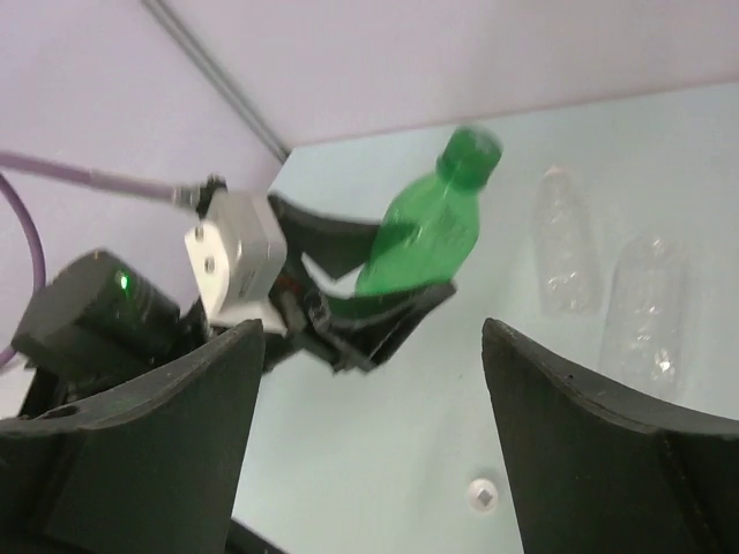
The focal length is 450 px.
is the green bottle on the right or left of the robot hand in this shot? right
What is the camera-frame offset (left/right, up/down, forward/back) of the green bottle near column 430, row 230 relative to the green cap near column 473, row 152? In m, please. left: 0.021, down: 0.039 and forward: 0.021
